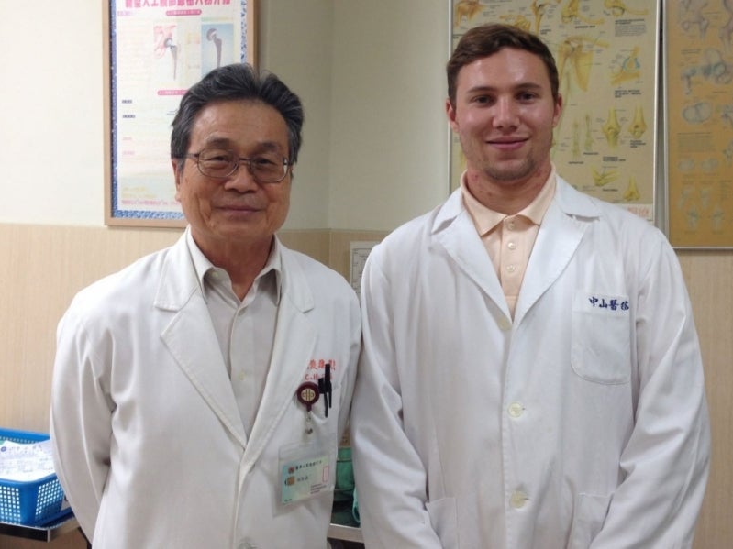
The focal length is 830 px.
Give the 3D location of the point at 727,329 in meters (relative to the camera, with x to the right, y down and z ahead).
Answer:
(1.10, 0.17, 2.51)

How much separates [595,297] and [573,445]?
0.97 ft

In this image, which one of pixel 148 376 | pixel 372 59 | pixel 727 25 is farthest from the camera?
pixel 372 59

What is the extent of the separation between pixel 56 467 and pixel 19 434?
52.1 inches

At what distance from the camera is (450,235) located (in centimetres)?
179

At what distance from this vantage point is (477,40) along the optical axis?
171 centimetres

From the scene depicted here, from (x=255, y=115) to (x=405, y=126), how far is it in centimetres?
140

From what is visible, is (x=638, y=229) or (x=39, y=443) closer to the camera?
(x=638, y=229)

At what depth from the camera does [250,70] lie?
1613mm

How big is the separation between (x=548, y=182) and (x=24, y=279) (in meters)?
2.01

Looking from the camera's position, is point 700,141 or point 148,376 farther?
point 700,141

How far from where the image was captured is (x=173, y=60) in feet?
8.66

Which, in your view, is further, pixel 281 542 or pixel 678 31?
pixel 678 31

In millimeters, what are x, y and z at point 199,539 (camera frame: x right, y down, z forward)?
(-297, 472, 1488)

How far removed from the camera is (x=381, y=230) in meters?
2.94

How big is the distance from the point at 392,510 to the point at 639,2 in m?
1.78

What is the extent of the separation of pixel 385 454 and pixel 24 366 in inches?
70.5

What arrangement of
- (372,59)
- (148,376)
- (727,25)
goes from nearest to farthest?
1. (148,376)
2. (727,25)
3. (372,59)

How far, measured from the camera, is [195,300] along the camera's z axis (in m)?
1.57

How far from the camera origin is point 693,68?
2504 mm

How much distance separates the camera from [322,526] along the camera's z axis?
5.40 ft

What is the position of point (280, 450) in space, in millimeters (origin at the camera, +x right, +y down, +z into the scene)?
(-158, 324, 1534)

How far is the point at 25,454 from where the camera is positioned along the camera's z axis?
100.0 inches
